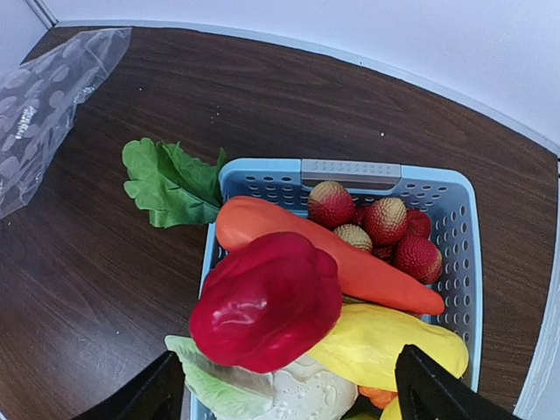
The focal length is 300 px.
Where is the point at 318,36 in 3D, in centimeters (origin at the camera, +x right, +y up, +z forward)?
(4.9, 24.8, 37.9)

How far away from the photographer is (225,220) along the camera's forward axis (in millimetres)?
201

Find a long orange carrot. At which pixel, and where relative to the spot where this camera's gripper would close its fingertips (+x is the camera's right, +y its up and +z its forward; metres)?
[367, 271], offset (0.053, 0.013, 0.094)

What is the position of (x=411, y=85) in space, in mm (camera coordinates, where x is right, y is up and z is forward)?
(168, 162, 345)

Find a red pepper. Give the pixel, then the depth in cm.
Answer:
(267, 302), 13.4 cm

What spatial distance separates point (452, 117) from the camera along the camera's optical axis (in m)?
0.326

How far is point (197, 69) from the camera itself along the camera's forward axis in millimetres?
378

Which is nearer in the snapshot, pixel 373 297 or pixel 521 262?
pixel 373 297

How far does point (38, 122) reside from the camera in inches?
9.23

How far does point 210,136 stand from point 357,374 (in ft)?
0.953

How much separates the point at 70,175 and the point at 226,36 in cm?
30.9

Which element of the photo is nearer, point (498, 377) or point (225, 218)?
point (225, 218)

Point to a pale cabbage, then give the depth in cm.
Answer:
[302,398], 18.0 cm

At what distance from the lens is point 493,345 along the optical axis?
0.787 feet

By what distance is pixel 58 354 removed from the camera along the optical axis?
0.868ft

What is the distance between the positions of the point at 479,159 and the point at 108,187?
0.462 metres

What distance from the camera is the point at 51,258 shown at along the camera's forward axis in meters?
0.305

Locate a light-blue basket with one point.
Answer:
[350, 171]

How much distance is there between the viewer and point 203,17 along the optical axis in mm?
415

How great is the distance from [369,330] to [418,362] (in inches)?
3.60

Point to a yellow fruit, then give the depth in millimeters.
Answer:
(385, 341), 156 millimeters
